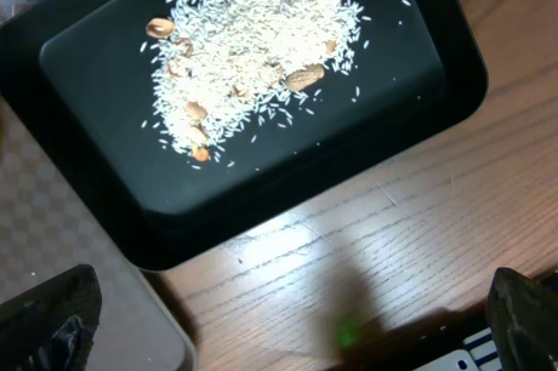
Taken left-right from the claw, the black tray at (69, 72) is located 0.16 m to the left.
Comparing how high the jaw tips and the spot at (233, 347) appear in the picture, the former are higher.
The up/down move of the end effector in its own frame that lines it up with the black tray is 0.01 m up.
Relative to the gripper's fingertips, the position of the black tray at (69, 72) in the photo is higher.
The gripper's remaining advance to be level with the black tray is 0.20 m.
